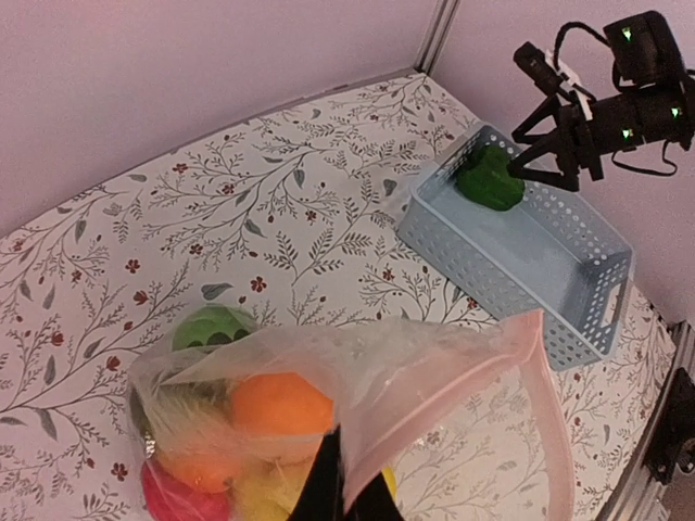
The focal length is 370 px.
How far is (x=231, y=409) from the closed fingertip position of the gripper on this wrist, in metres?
0.168

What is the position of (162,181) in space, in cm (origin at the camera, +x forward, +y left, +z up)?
(41.8, 22.6, 9.2)

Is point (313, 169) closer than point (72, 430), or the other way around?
point (72, 430)

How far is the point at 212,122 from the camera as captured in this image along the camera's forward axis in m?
0.480

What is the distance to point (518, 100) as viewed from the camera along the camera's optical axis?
0.583 m

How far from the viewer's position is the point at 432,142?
0.545 metres

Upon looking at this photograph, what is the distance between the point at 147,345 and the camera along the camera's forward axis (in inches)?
12.61

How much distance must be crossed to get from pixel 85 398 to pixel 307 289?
258 millimetres

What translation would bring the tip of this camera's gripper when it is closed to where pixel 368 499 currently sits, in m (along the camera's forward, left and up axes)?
(-0.032, -0.004, 0.004)

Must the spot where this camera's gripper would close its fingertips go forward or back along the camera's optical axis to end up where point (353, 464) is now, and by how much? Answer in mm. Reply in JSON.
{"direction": "back", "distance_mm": 21}

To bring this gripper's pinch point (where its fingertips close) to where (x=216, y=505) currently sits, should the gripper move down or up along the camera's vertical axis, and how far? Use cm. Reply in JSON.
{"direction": "down", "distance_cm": 12.7}

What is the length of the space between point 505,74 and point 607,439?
24.02 inches

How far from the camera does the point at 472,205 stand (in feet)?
1.595

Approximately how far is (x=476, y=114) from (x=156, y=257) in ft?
2.050

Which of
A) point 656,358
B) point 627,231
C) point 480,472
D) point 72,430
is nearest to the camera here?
point 72,430

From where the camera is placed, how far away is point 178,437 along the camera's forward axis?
0.225m

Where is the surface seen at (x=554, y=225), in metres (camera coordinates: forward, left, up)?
(0.483, -0.308, 0.045)

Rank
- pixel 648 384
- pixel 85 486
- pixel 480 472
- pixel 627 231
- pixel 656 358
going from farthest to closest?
pixel 627 231 > pixel 656 358 > pixel 648 384 > pixel 480 472 > pixel 85 486

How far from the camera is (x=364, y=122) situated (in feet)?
1.762

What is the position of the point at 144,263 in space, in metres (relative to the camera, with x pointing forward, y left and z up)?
(0.362, 0.215, -0.008)

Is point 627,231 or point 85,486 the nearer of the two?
point 85,486

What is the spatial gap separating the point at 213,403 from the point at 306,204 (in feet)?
0.869

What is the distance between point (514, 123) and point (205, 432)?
68.0 cm

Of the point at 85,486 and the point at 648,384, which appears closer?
the point at 85,486

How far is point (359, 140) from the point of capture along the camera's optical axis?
0.514 m

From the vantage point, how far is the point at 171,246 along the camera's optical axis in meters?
0.377

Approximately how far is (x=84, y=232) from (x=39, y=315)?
0.111 m
